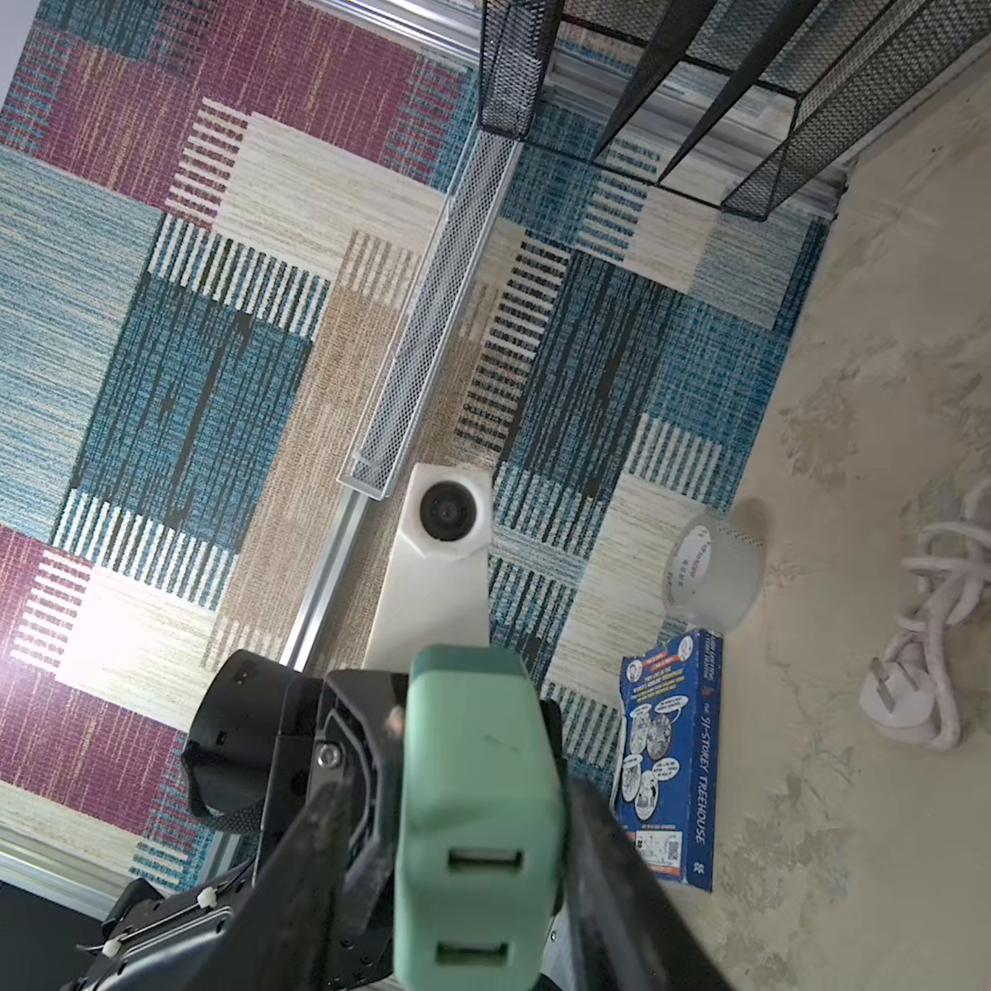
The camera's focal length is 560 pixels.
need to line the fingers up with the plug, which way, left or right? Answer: right
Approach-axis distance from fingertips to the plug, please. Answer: 154 mm
